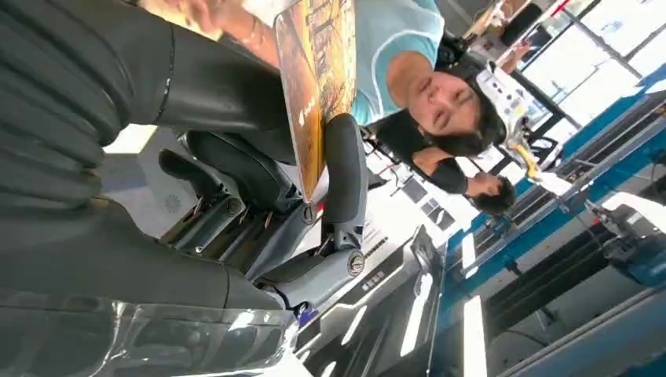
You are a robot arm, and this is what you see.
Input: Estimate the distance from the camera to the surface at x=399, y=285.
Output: Estimated at 6.71 metres.
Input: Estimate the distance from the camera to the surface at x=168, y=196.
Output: Estimated at 1.51 metres.
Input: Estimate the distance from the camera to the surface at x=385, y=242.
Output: Estimated at 6.88 metres.
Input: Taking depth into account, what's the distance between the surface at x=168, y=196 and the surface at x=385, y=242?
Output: Around 5.75 metres, point to point.
